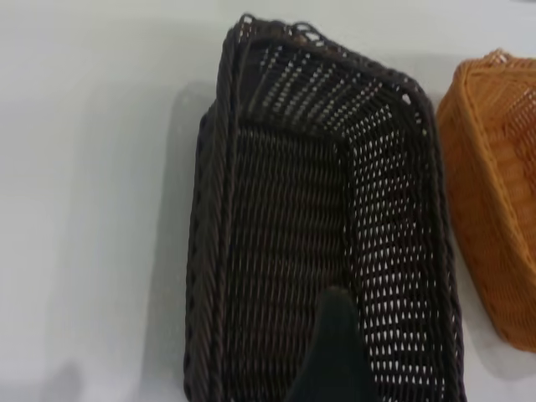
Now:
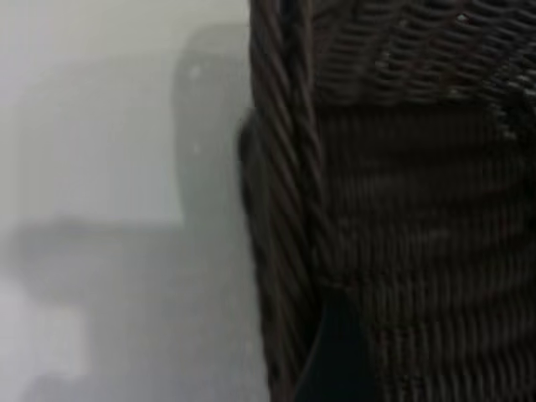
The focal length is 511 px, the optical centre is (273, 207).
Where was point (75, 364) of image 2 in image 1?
[86, 222]
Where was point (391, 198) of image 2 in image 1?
[271, 181]
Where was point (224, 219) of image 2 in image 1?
[179, 174]
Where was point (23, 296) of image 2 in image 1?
[67, 182]
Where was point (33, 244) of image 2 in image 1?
[77, 160]
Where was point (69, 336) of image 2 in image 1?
[86, 207]
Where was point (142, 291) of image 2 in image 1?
[128, 197]
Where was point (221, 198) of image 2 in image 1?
[179, 164]
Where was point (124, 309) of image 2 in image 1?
[117, 203]
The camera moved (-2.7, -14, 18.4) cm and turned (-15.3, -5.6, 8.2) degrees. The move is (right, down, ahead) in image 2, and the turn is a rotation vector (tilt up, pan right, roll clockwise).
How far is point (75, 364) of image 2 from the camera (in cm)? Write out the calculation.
Same point in image 1: (86, 222)
Lens distortion: small
Corrected for the turn = (86, 222) rotated by (15.3, 5.6, -8.2) degrees = (132, 108)
Shift in y = 108 − 364 = -256 px
Pixels from centre = 108 − 207 = -99 px
Depth = (focal length × move down − pixels from centre × move ahead) / shift = (511 × (-14) − (-99) × 18.4) / (-256) = (-7154 − (-1821.6)) / (-256) = -5332.4 / (-256) = 20.8 cm
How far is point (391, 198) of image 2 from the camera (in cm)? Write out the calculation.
Same point in image 1: (271, 181)
Lens distortion: small
Corrected for the turn = (271, 181) rotated by (15.3, 5.6, -8.2) degrees = (308, 36)
Shift in y = 36 − 198 = -162 px
Pixels from centre = 36 − 207 = -171 px
Depth = (focal length × move down − pixels from centre × move ahead) / shift = (511 × (-14) − (-171) × 18.4) / (-162) = (-7154 − (-3146.4)) / (-162) = -4007.6 / (-162) = 24.7 cm
